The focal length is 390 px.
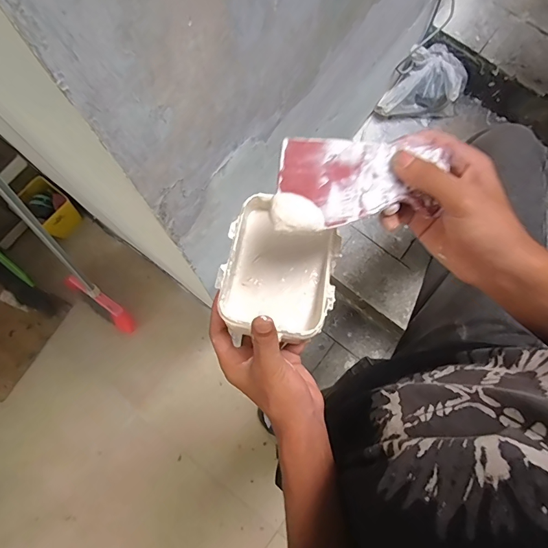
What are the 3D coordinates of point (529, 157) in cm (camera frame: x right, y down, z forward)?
(34.0, -15.5, 51.7)

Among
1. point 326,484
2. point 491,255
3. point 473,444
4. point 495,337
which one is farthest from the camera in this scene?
point 495,337

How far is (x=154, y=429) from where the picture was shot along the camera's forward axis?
1323 mm

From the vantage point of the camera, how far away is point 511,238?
275 millimetres

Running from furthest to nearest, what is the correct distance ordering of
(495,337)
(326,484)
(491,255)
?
(495,337)
(326,484)
(491,255)

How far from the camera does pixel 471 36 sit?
93.1cm

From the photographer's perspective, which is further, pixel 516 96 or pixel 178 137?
pixel 516 96

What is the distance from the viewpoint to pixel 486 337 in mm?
474

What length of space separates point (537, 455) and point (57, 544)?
1.54 metres

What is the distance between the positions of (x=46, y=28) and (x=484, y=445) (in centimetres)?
31.9

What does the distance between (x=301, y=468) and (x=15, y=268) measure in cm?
137.4

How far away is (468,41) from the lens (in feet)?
3.07

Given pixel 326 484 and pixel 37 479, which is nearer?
pixel 326 484

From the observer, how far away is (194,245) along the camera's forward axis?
21.26 inches

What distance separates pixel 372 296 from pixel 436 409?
81.6 cm

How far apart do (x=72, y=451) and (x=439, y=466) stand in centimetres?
140.6

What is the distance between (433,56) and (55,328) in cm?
147.3

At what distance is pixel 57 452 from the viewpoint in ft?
4.24

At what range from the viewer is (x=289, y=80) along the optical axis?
0.49 metres

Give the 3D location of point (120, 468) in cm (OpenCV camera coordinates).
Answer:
(-51.6, 65.1, 130.5)

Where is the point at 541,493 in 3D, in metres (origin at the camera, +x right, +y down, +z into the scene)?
(0.119, 0.098, 0.174)

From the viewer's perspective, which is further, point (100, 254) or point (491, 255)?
point (100, 254)

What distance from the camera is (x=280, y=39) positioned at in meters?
0.41
